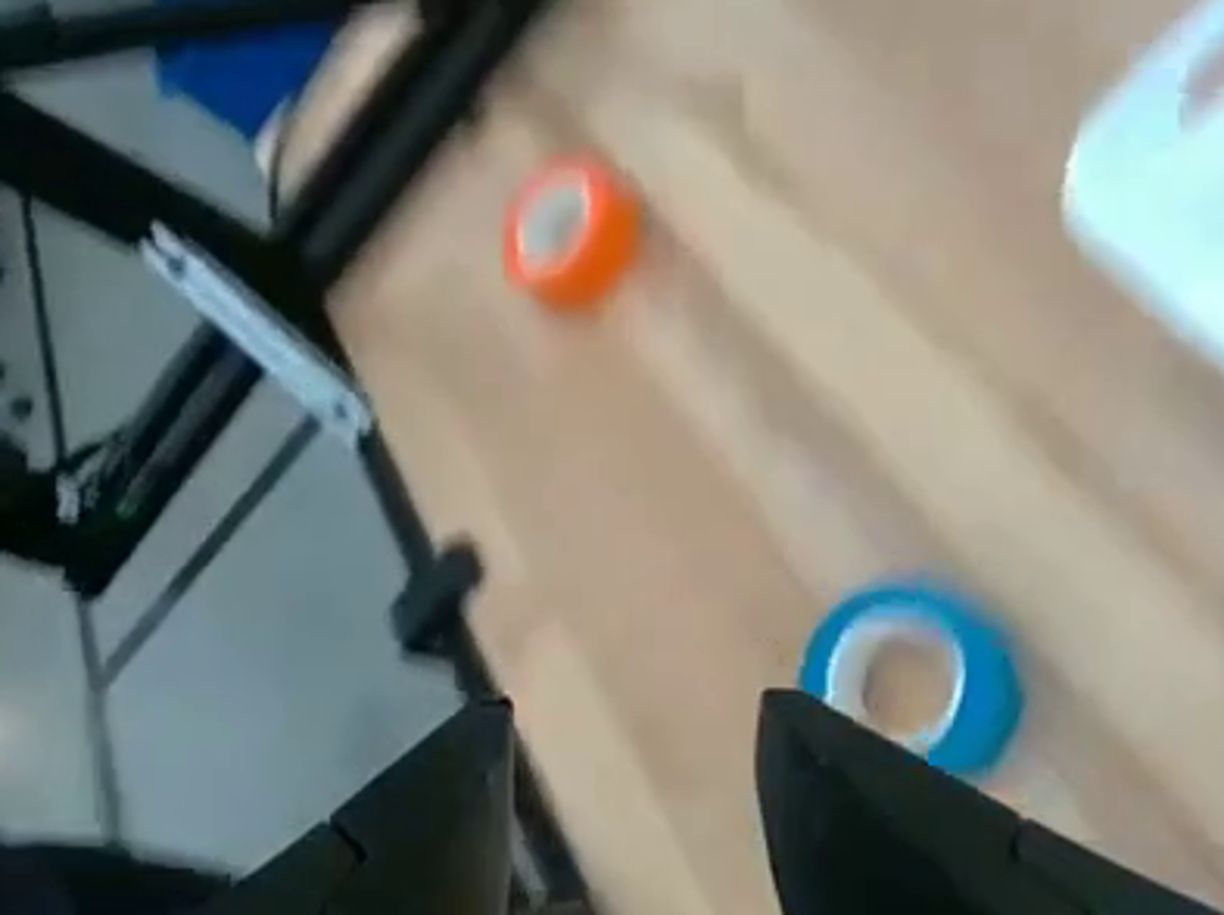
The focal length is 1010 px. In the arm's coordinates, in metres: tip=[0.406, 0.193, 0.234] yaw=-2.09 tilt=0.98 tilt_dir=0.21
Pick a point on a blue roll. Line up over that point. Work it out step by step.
Blue roll: pixel (914, 670)
Spot straight below the gripper: (1191, 820)
Error right in the picture ≈ -0.062 m
Error up in the picture ≈ 0.046 m
Picture right, in the arm's axes = (cos(yaw), sin(yaw)) = (cos(-2.09), sin(-2.09)) = (-0.496, -0.868)
Picture up, in the arm's axes = (-sin(yaw), cos(yaw)) = (0.868, -0.496)
Move = error right × picture right + error up × picture up = -0.062 × (-0.496, -0.868) + 0.046 × (0.868, -0.496) = (0.071, 0.031) m
Goal = tip + move = (0.406, 0.193) + (0.071, 0.031) = (0.477, 0.224) m
Length of the move = √(0.071² + 0.031²) = 0.077 m
Lined up already (within 0.02 m)? 0.077 ≥ 0.02, so no
